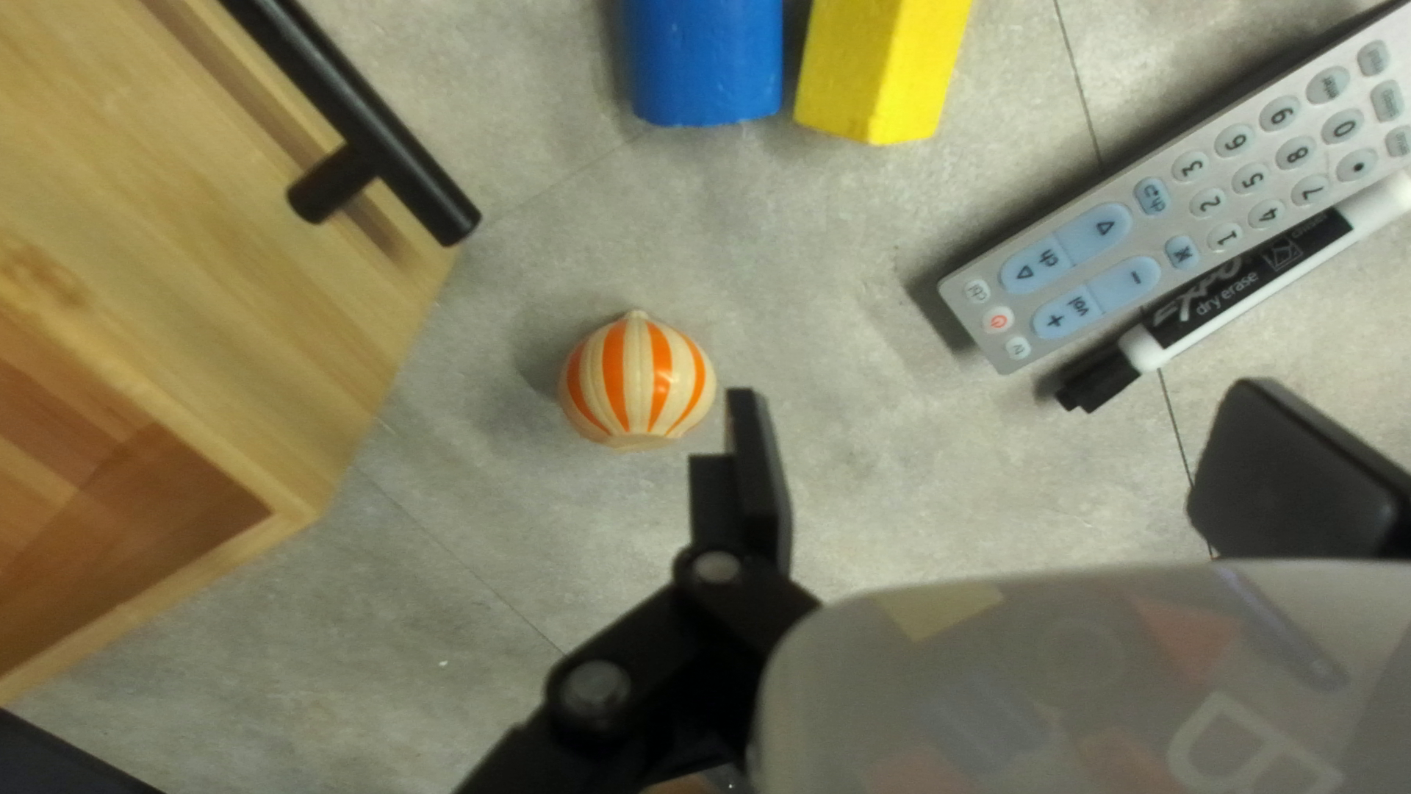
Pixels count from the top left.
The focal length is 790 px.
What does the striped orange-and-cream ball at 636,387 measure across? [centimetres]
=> 4.9
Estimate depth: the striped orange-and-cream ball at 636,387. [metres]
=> 0.256
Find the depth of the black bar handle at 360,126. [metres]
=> 0.170
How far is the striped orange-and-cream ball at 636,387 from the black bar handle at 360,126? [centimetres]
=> 11.4
